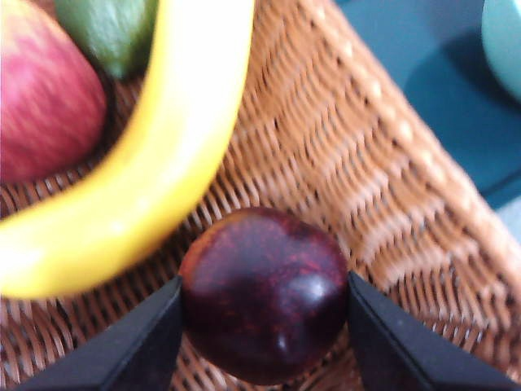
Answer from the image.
From the camera's view, to sweep the yellow banana away from the gripper, do you sweep to the right?
[a] yes
[b] no
Answer: [b] no
To push the yellow banana away from the red fruit near 45,90, which side of the yellow banana does my hand go on, right or left, from the camera's view?
[a] left
[b] right
Answer: [a] left
If the green fruit near 115,28 is the target, which direction of camera turn would worsen the aim, left or right?
[a] right
[b] left
Answer: [a] right
From the camera's view, to catch the red fruit near 45,90 before it topples sideways into the plum, put the support on its left or right side?
[a] left
[b] right
Answer: [b] right
To bring the plum into the middle of the view after focusing on the green fruit near 115,28, should I tell the operator to pan right or left?
[a] right
[b] left
Answer: [a] right
Imagine wiping the image blank with a sideways stroke beginning at the right border. Does the wicker basket near 391,204 vanish ahead of the centre point?
[a] yes
[b] no
Answer: [a] yes
